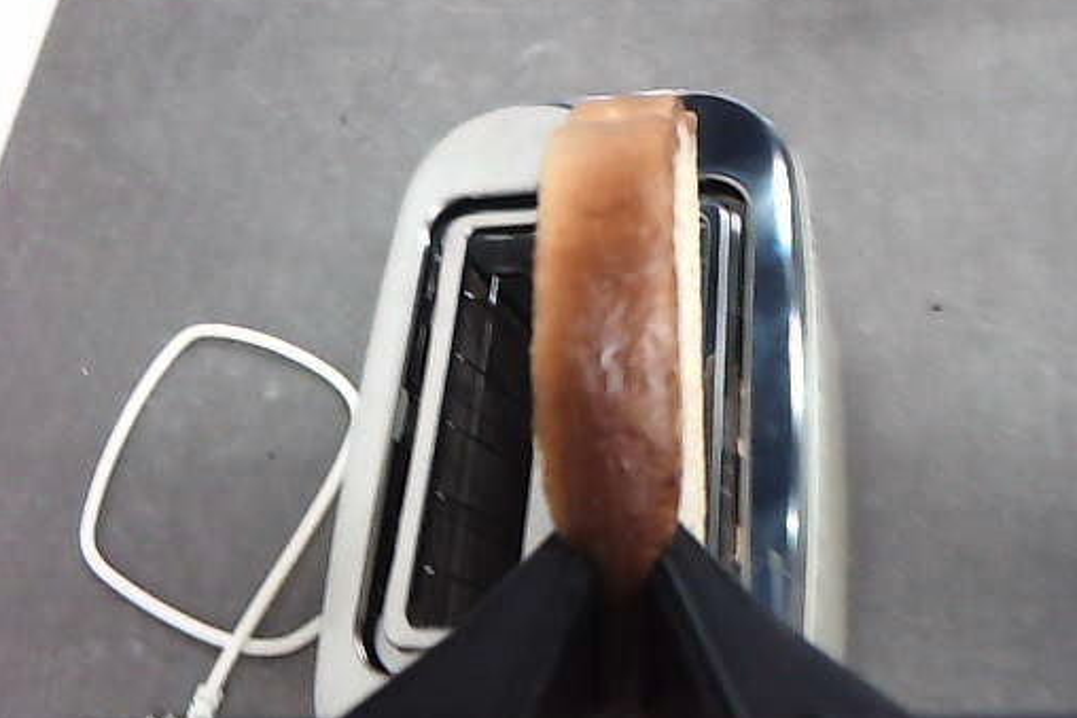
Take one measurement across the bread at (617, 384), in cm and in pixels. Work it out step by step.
Real size ~ 6.2 cm
Edge pixels: (611, 101), (622, 594)
Size in pixels = sqrt((622 - 611)**2 + (594 - 101)**2) = 493 px
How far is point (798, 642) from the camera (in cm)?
9.2
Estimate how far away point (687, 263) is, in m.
0.13
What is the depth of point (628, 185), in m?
0.11
